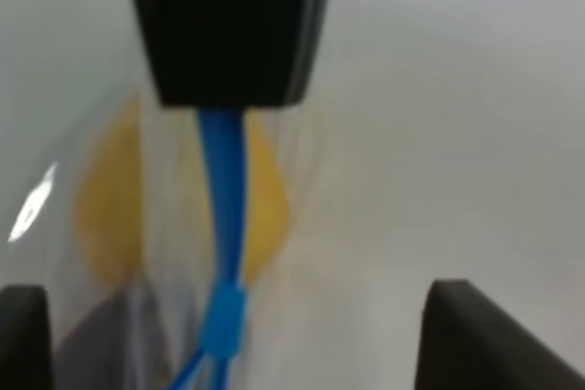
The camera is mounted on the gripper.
Relative to the gripper, how far over to the left or right is the yellow pear at (109, 200) (cm)? Reply in plain English.
Roughly 4.5cm left for the yellow pear at (109, 200).
Along the line the hand is pointing, how far ahead of the fingertips does the yellow pear at (109, 200) lie (cm)? Reply in plain English.
The yellow pear at (109, 200) is 21.7cm ahead.
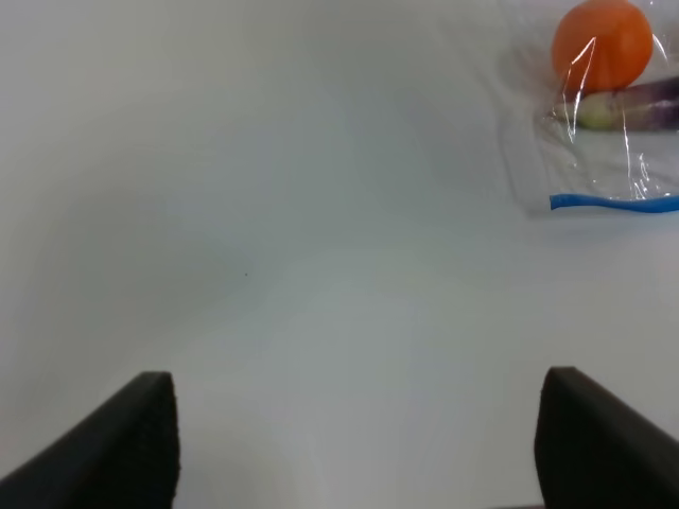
Relative to the gripper, how far over to the left or right is the bag at (594, 139) (cm)? Reply in plain English.
Roughly 18.2cm right for the bag at (594, 139).
Along the line the hand is pointing, how far ahead of the fingertips does the bag at (594, 139) lie (cm)? Reply in plain English.
The bag at (594, 139) is 37.0cm ahead.
